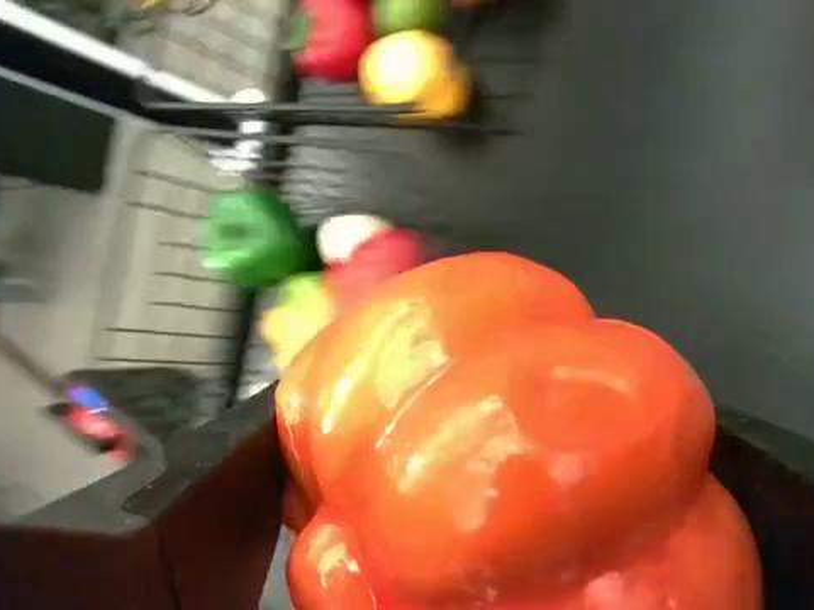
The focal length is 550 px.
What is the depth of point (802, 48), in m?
0.284
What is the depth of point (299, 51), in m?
0.416
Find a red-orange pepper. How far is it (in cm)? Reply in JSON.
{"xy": [502, 449], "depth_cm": 6.4}
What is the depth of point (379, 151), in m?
0.444
